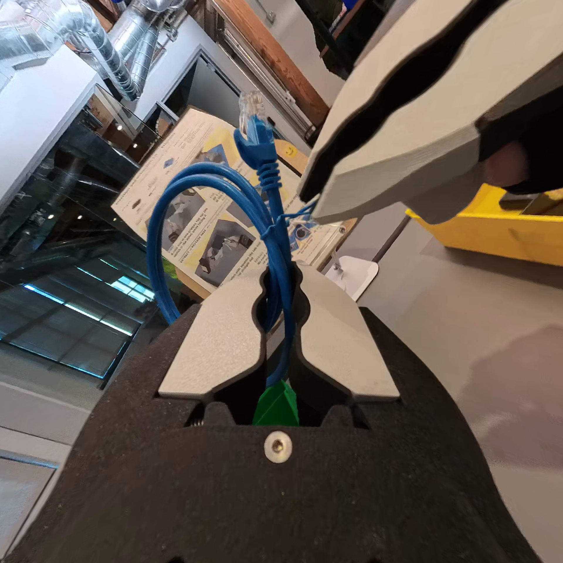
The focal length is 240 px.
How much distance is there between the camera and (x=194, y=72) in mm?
3605

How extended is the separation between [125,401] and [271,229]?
3.23 inches

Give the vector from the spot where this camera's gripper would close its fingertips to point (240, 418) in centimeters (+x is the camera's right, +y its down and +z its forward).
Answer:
(-6.5, 23.3, 24.5)

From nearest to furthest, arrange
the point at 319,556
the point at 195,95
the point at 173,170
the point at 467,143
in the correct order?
the point at 319,556, the point at 467,143, the point at 173,170, the point at 195,95

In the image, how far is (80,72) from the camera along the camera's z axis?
1.991 metres

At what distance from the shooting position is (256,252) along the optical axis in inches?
18.07

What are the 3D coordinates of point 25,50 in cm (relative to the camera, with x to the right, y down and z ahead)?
(-189.8, -170.7, 174.8)

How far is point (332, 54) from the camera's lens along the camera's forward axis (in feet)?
7.504

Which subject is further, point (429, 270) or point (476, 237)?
point (429, 270)

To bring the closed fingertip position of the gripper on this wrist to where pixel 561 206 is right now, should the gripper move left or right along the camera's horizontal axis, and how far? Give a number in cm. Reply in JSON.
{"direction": "right", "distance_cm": 35.2}

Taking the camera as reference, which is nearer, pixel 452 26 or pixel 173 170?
pixel 452 26

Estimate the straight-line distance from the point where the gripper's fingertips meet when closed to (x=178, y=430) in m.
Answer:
0.102

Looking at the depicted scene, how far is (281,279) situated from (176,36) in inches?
179.05

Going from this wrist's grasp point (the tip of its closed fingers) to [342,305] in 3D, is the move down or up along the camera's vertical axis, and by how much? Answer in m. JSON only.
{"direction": "down", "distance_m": 0.018}

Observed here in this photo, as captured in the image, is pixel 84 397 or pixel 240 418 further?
pixel 84 397

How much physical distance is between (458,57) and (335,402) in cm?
10.8

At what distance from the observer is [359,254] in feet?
1.984

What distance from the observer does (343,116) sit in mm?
95

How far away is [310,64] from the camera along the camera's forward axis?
4.265 meters

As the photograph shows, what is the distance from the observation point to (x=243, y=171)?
17.78 inches

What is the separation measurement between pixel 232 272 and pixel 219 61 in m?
4.354

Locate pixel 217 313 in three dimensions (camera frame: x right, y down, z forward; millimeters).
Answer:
(-24, 12, 90)

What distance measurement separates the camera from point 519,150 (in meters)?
0.085

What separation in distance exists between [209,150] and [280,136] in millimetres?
3980

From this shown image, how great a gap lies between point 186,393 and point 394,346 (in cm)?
6.5

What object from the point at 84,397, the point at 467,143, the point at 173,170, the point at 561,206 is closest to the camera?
the point at 467,143

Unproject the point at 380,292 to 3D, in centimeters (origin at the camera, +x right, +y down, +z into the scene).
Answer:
(20.1, 2.2, 47.7)
